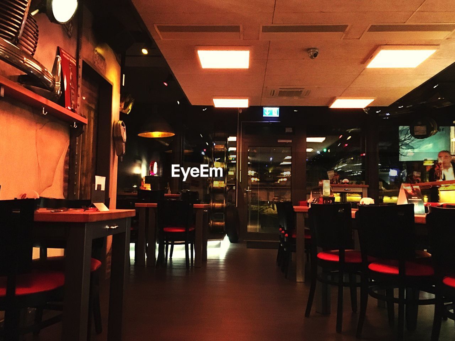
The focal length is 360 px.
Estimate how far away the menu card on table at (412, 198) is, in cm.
299.4
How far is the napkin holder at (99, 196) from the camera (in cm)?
210.9
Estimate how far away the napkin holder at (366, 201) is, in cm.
368.4
